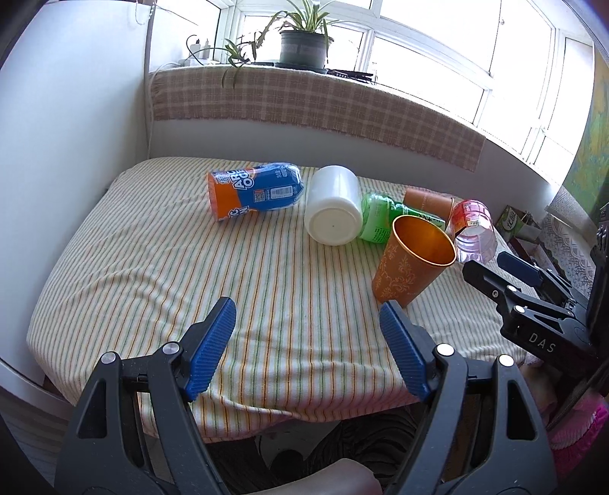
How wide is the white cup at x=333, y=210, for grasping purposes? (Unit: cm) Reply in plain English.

To fit around the white cup at x=333, y=210, the fingers should spread 6.2 cm.

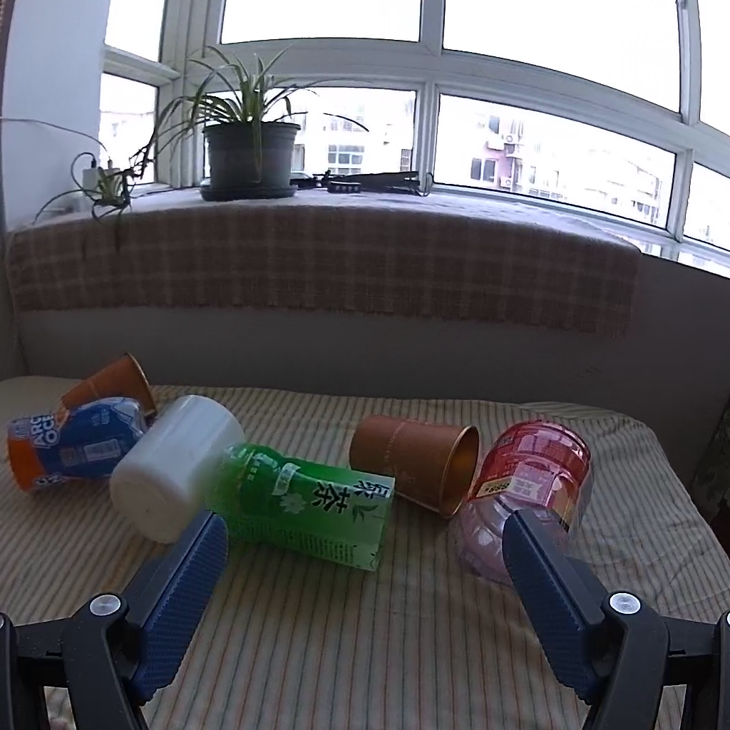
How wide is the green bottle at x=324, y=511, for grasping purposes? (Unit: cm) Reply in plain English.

To fit around the green bottle at x=324, y=511, the fingers should spread 5.5 cm.

